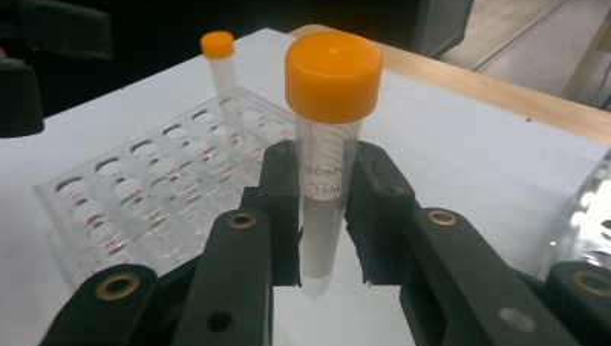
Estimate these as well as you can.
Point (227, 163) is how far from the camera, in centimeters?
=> 20.7 cm.
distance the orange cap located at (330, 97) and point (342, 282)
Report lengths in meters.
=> Approximately 0.180 m.
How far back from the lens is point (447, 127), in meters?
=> About 0.333 m from the camera.
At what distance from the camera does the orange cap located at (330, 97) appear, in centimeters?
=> Close to 6.3 cm.
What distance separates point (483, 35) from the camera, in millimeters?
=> Roughly 2115 mm from the viewpoint.
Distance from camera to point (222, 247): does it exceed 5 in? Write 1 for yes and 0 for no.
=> 0
